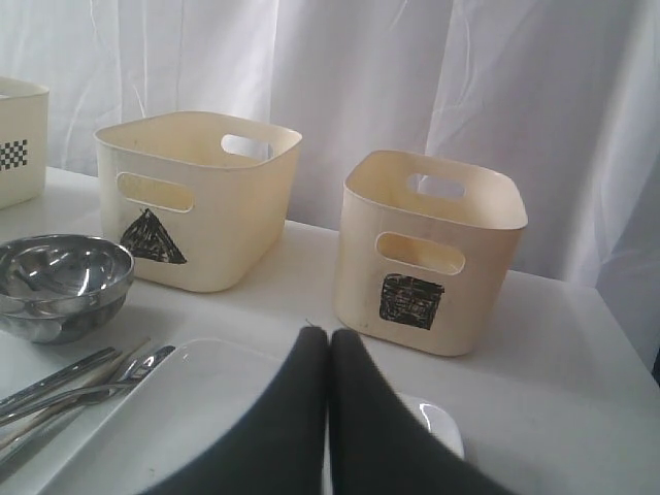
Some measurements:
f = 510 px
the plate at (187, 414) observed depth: 37.9 centimetres
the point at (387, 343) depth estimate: 50.5 centimetres
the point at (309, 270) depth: 63.2 centimetres
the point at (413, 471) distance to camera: 6.4 centimetres
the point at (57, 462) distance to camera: 32.6 centimetres
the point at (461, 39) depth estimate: 71.3 centimetres
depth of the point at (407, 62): 73.7 centimetres
